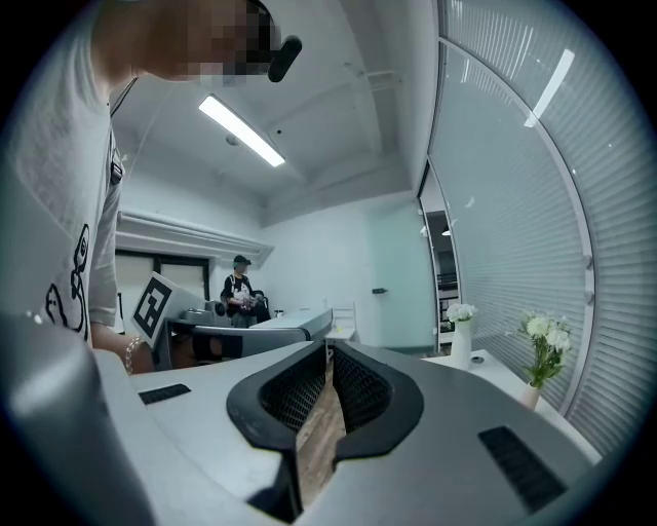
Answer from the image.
the spot at (424,177) depth (from camera) ... 164cm
direct distance the spot at (431,345)–the spot at (313,273) ... 225cm
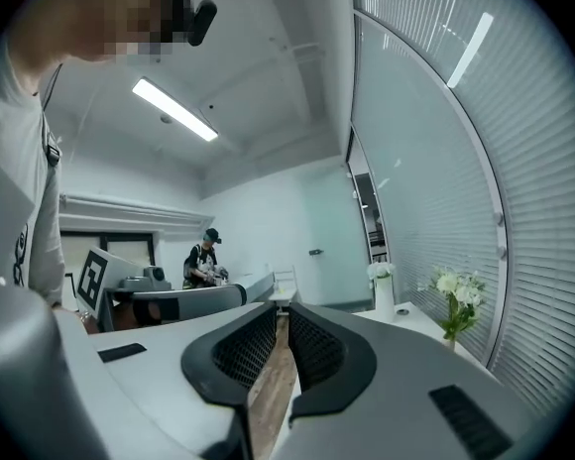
the spot at (347,121) depth (from camera) ... 141cm
direct distance the spot at (276,229)–the spot at (341,197) ... 123cm
